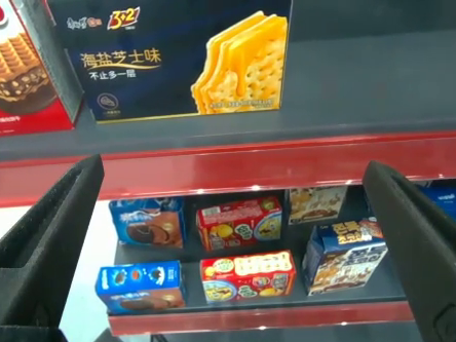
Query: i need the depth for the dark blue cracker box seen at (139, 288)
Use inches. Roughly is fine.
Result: 20 inches.
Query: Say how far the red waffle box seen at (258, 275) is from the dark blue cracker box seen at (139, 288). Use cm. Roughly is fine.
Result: 18 centimeters.
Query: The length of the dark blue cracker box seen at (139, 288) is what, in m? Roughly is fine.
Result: 0.13 meters.
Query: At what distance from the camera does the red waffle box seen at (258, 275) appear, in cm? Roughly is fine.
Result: 51 centimeters.
